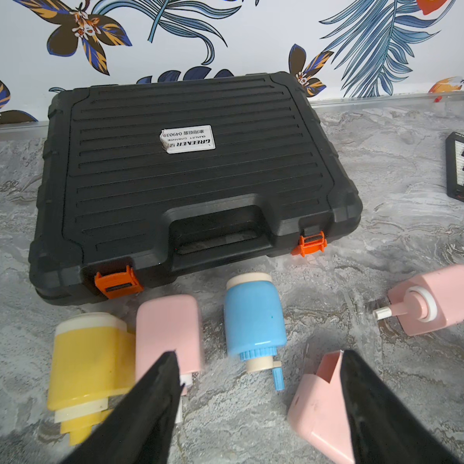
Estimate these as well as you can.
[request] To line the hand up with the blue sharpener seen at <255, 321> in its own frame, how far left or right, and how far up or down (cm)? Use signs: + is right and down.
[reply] [-0.6, 9.4]
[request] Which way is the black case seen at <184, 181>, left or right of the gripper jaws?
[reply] left
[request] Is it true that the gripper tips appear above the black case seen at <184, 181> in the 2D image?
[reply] no
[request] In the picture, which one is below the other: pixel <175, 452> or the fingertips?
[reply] pixel <175, 452>
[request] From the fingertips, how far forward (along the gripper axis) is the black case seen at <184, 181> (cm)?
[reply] 22.7
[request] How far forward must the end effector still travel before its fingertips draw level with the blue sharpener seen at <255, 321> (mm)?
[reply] 108
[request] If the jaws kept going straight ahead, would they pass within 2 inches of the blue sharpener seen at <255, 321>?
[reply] no
